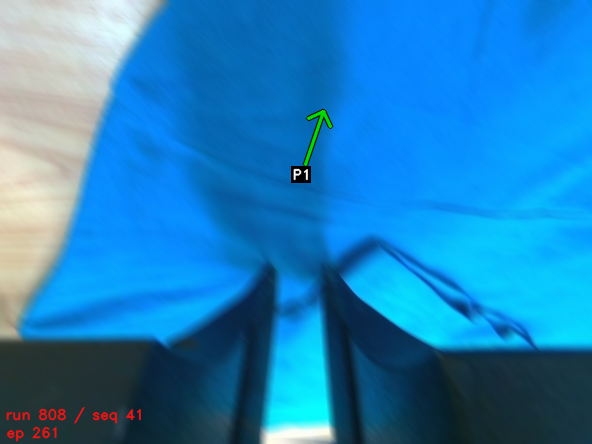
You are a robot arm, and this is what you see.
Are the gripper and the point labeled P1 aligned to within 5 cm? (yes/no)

No

